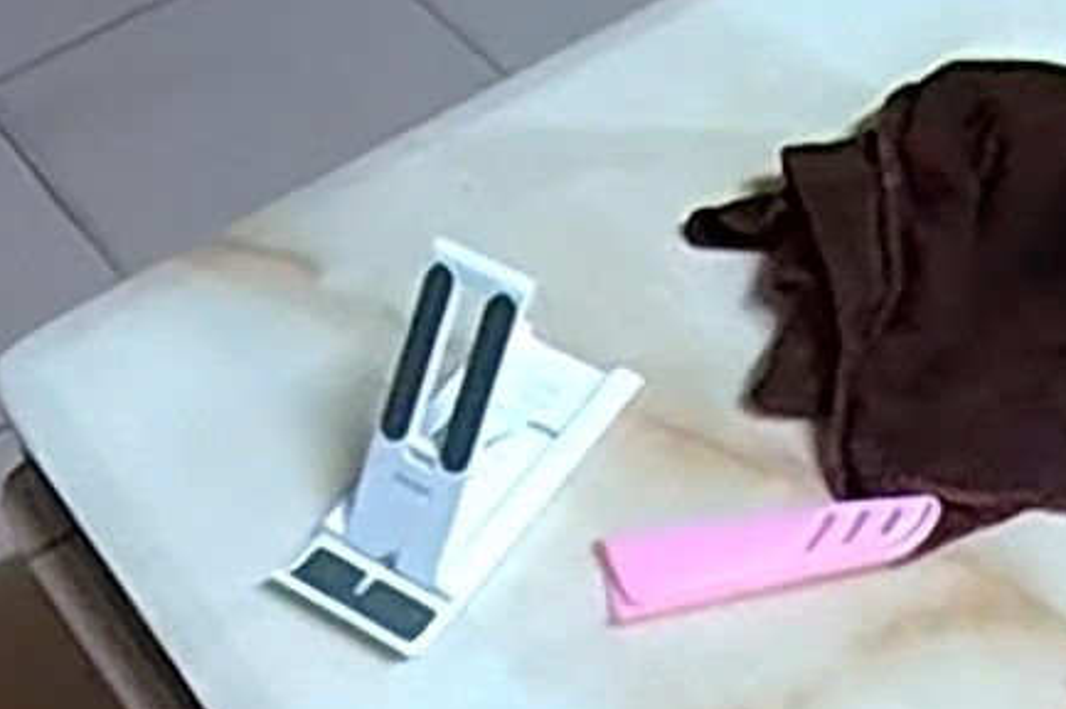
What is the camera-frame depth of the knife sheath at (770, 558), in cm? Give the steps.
Edge pixels: (604, 580), (940, 519)
Real size parallel to the image plane ~ 9.9 cm
Size in the image = sqrt((940 - 604)**2 + (580 - 519)**2) = 341 px
Focal length ~ 1880 px
Distance = focal length * real size / size in the image = 1880 * 9.9 / 341 = 54.6 cm
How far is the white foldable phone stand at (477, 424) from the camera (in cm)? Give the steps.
Edge pixels: (532, 280), (355, 632)
Real size parallel to the image plane ~ 11.3 cm
Size in the image = sqrt((532 - 355)**2 + (632 - 280)**2) = 394 px
Distance = focal length * real size / size in the image = 1880 * 11.3 / 394 = 53.9 cm
